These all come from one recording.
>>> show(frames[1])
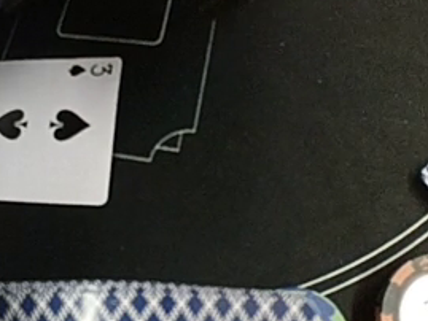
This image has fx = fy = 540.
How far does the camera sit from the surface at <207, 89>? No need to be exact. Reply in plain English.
That's 8 inches.

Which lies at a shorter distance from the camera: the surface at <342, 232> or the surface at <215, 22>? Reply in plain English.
The surface at <342, 232> is in front.

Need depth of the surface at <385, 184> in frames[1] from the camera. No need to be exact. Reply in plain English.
Its depth is about 7 inches.

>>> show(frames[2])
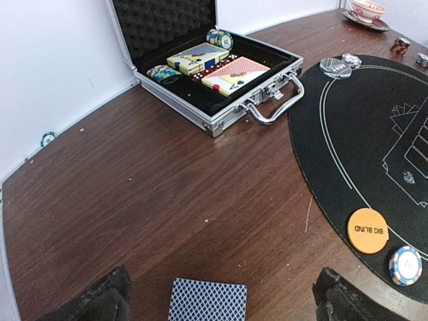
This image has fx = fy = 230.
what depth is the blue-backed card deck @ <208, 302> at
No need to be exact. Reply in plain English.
The depth is 6 inches.

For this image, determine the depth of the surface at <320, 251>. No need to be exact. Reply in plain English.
That's 7 inches.

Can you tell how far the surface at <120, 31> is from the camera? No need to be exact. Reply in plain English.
Looks like 11 inches.

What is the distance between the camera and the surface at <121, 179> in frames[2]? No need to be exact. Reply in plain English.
10 inches, roughly.

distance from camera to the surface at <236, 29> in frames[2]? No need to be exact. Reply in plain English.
About 18 inches from the camera.

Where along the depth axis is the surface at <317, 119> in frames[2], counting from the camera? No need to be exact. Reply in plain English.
11 inches, roughly.

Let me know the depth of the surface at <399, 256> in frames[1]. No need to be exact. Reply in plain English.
It's about 7 inches away.

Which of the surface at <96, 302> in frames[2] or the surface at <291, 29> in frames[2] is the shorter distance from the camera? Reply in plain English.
The surface at <96, 302> in frames[2] sits closer.

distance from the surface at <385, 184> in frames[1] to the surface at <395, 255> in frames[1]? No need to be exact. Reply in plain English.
Straight line: 1 inch.

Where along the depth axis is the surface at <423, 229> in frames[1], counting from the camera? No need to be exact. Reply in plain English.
It's about 7 inches away.

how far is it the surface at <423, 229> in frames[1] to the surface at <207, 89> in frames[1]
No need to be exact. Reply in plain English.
About 4 inches.

